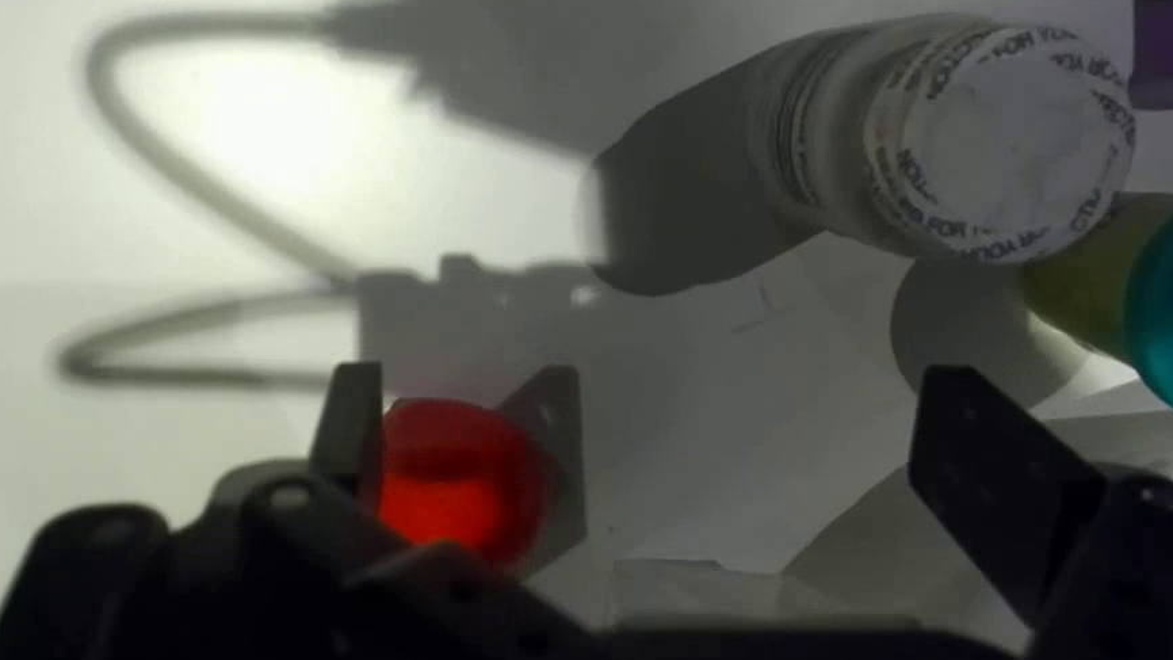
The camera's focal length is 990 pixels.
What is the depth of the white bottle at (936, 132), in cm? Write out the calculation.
Real span ≈ 4.2 cm
Opposite edges: (926, 255), (947, 15)
Apparent span = √((947 − 926)² + (255 − 15)²) = 241 px
Depth = focal length × real span ÷ apparent span = 990 × 4.2 ÷ 241 = 17.3 cm
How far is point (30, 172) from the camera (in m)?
0.245
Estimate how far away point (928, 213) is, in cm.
16.1
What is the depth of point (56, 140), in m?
0.244
